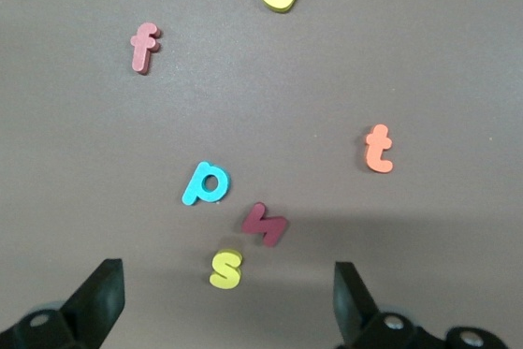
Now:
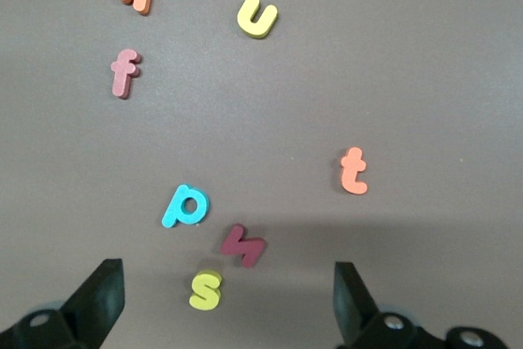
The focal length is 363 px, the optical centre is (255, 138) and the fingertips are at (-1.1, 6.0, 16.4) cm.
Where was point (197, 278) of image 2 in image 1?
[218, 256]
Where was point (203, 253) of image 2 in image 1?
[224, 231]
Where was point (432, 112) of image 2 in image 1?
[461, 89]
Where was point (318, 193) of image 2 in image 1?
[342, 171]
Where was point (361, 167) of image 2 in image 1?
[387, 145]
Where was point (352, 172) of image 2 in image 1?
[377, 150]
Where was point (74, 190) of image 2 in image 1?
[93, 167]
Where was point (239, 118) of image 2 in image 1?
[261, 94]
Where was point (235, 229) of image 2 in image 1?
[256, 208]
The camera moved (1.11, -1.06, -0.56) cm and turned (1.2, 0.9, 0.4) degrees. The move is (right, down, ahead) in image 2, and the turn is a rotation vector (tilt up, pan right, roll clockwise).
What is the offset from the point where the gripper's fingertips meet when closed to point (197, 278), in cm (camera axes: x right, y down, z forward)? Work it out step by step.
Match in image 1: (218, 256)
Lens distortion: small
With the camera's turn undone = (218, 256) rotated by (-1.2, -0.9, -0.4) degrees = (213, 265)
Shift in x = 213 - 197 = 16 px
Pixels from centre = 213 - 255 = -42 px
Depth = (focal length * move right - pixels from centre * move ahead) / shift = (363 * 1.11 - (-42) * (-0.56)) / 16 = (402.93 - 23.52) / 16 = 379.41 / 16 = 23.7 cm
Right of the camera = (x - centre x) * depth / focal length = (197 - 255) * 23.7 / 363 = -3.8 cm
Down from the camera = (y - centre y) * depth / focal length = (278 - 138) * 23.7 / 363 = 9.1 cm
Offset = (right, down, depth) - fingertips = (-3.8, 9.1, 23.7) - (-1.1, 6.0, 16.4) = (-2.7, 3.1, 7.3) cm
Between the fingers? no
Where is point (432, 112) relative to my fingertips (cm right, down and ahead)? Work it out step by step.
Match in image 1: (461, 89)
Lens distortion: small
With the camera's turn undone = (461, 89) rotated by (-1.2, -0.9, -0.4) degrees = (453, 96)
Shift in x = 453 - 432 = 21 px
Pixels from centre = 453 - 255 = 198 px
Depth = (focal length * move right - pixels from centre * move ahead) / shift = (363 * 1.11 - 198 * (-0.56)) / 21 = (402.93 - (-110.88)) / 21 = 513.81 / 21 = 24.5 cm
Right of the camera = (x - centre x) * depth / focal length = (432 - 255) * 24.5 / 363 = 11.9 cm
Down from the camera = (y - centre y) * depth / focal length = (112 - 138) * 24.5 / 363 = -1.8 cm
Offset = (right, down, depth) - fingertips = (11.9, -1.8, 24.5) - (-1.1, 6.0, 16.4) = (13.0, -7.8, 8.1) cm
Between the fingers? no
